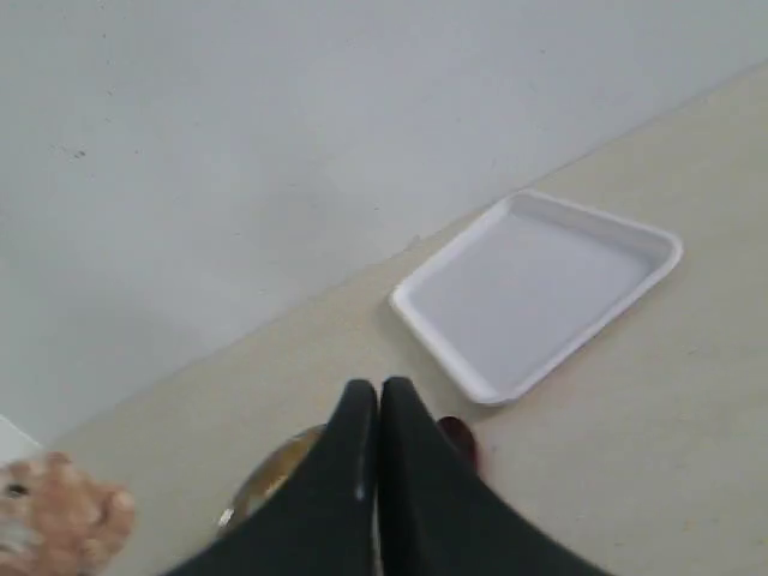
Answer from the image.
If this photo were placed immediately to the left of another photo, would the teddy bear near [65, 522] be closer to the join than to this photo's outer edge? no
If I poke the teddy bear near [65, 522] on its left side, will it slide toward the centre of the photo? yes
To centre the white tray near [543, 270] in a zoomed-in view, which direction should the image itself be dragged, right or left? left
